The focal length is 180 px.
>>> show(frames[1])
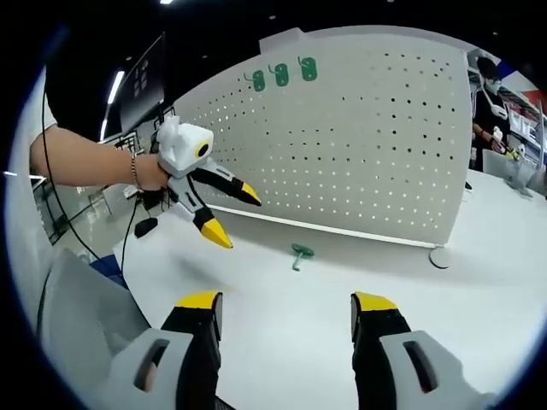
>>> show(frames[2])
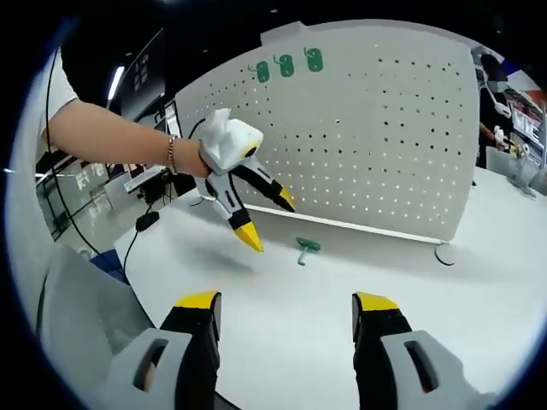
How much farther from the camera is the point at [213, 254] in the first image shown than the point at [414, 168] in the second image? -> 12.0 cm
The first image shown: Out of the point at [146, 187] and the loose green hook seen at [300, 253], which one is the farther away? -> the loose green hook seen at [300, 253]
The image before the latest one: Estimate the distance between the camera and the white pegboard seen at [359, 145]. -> 26.0 cm
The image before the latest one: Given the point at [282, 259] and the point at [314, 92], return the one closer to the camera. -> the point at [314, 92]
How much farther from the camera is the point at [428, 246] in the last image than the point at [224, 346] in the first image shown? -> 8.1 cm
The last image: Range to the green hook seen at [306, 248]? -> 31.3 cm
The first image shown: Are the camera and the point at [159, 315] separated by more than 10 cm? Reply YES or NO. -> YES
